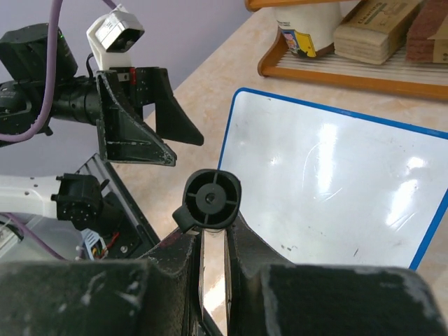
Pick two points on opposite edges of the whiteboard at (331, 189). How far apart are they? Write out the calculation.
Real size ≈ 30.0 cm
Endpoints: (219, 164), (443, 214)
Apparent size = √((443 - 219)² + (214 - 164)²) = 230 px
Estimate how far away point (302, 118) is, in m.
0.342
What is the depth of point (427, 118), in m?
0.412
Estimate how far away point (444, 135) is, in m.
0.241
